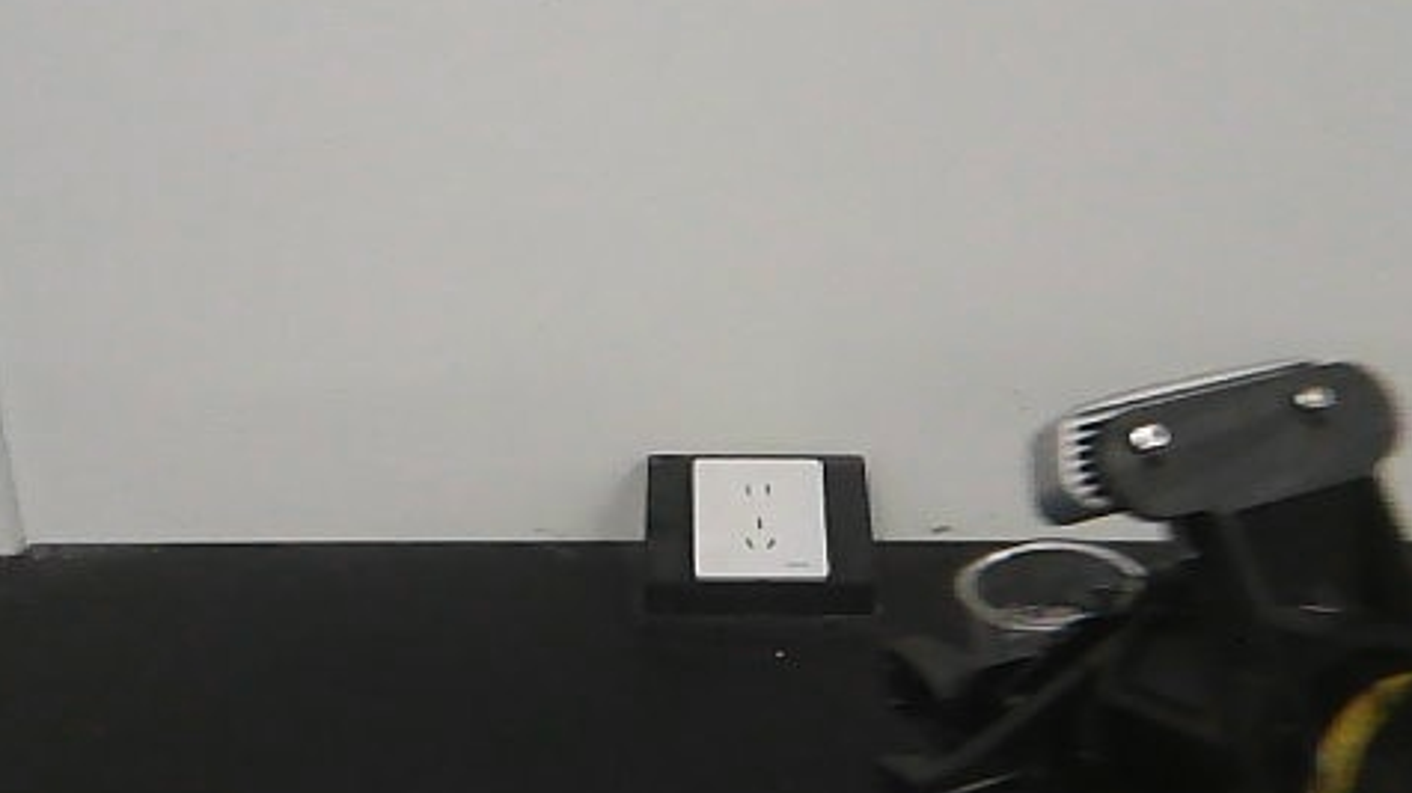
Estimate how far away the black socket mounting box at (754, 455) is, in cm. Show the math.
Endpoints: (646, 458), (863, 452)
True size: about 14.5 cm
Size in the image = sqrt((863 - 646)^2 + (458 - 452)^2) = 217 px
Focal length: about 1460 px
Distance = focal length * true size / size in the image = 1460 * 14.5 / 217 = 97.6 cm
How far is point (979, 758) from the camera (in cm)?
34.3
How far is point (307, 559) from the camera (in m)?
1.000
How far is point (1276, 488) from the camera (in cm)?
32.0
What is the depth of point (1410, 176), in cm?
90.8
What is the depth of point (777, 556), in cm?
92.5
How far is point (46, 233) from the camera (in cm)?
92.1
